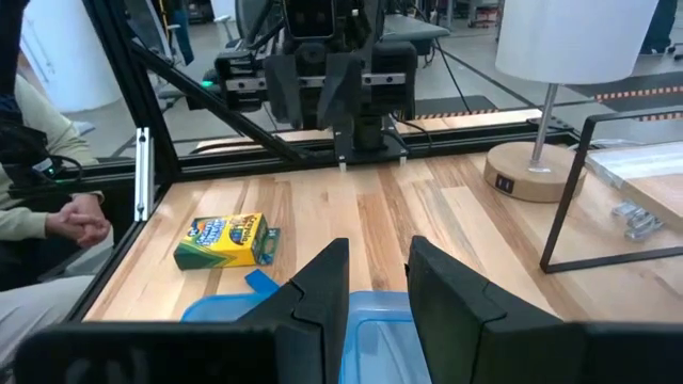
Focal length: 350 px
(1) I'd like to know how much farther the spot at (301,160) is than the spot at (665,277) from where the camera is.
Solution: Roughly 0.265 m.
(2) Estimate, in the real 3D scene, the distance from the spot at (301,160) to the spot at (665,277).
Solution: The distance is about 0.521 m.
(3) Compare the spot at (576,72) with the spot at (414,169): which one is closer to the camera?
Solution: Closer: the spot at (576,72)
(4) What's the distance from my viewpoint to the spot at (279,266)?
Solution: The depth is 0.428 m.
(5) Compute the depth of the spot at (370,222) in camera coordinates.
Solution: It's roughly 0.488 m from the lens.
